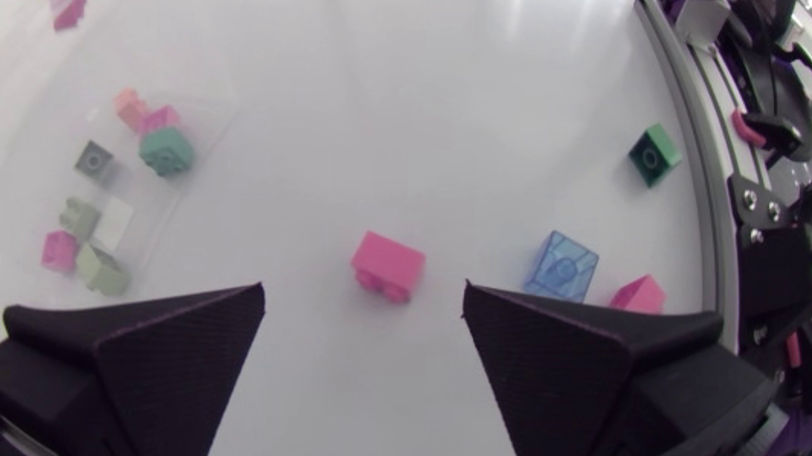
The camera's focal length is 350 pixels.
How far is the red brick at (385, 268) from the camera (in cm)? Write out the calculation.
Real size ~ 3.3 cm
Opposite edges: (354, 255), (417, 282)
Size in the image = sqrt((417 - 354)**2 + (282 - 255)**2) = 69 px
Depth = focal length * real size / size in the image = 350 * 3.3 / 69 = 16.7 cm
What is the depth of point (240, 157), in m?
0.241
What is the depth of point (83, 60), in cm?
40.5
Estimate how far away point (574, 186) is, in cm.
19.5
